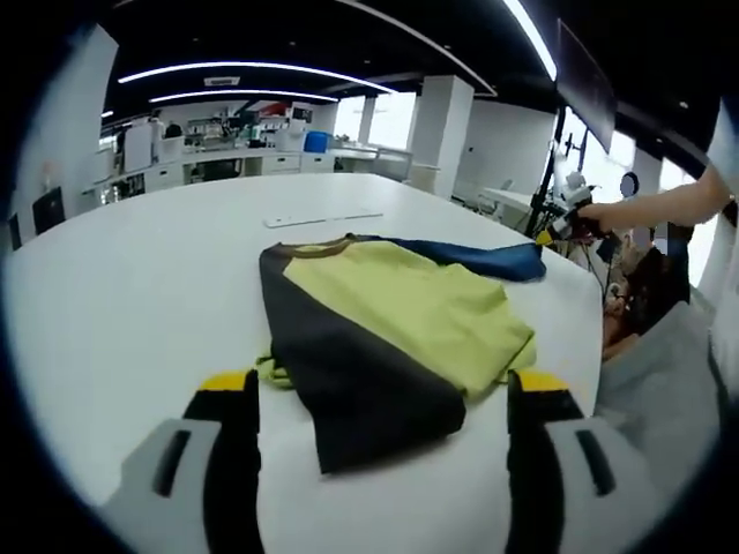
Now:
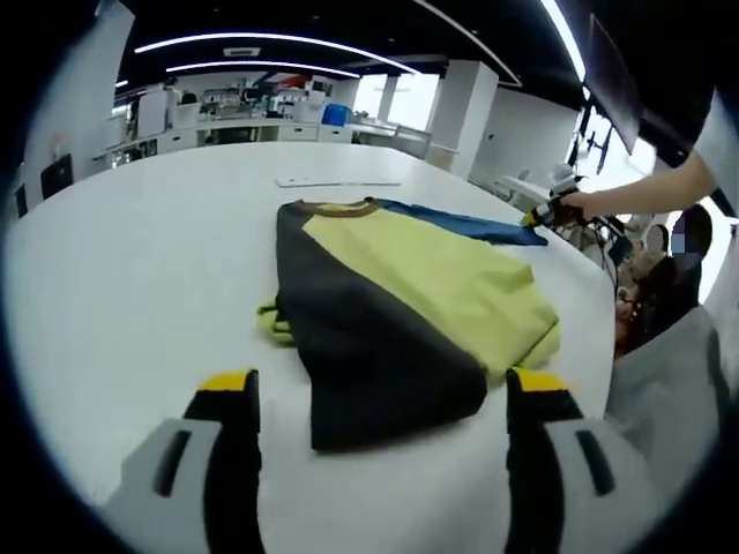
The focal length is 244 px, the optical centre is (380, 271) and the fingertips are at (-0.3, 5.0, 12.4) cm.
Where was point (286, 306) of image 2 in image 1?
[281, 352]
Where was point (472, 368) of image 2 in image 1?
[451, 393]
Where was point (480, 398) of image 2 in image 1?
[462, 417]
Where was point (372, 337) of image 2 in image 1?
[358, 374]
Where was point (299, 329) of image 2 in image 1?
[295, 371]
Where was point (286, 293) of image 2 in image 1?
[279, 341]
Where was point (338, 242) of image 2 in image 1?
[319, 285]
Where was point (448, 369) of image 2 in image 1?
[427, 395]
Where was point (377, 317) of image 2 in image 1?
[360, 356]
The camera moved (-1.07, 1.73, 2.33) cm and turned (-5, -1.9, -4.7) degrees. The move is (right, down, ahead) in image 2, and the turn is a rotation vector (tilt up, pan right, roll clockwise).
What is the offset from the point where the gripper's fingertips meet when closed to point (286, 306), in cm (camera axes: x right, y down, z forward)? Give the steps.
Same point in image 1: (281, 352)
Lens distortion: too large to triangulate
Depth by eye ≈ 16.4 cm
Right of the camera ≈ -6.7 cm
Down from the camera ≈ 2.5 cm
From the fingertips = (right, down, depth) - fingertips = (-6.7, 2.5, 16.4) - (-0.3, 5.0, 12.4) = (-6.4, -2.5, 4.0) cm
Between the fingers? no
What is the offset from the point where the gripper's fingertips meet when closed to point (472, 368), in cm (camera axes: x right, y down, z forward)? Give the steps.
Same point in image 1: (451, 393)
Lens distortion: too large to triangulate
Depth by eye ≈ 13.6 cm
Right of the camera ≈ 5.8 cm
Down from the camera ≈ 6.1 cm
From the fingertips = (right, down, depth) - fingertips = (5.8, 6.1, 13.6) - (-0.3, 5.0, 12.4) = (6.1, 1.1, 1.2) cm
Between the fingers? no
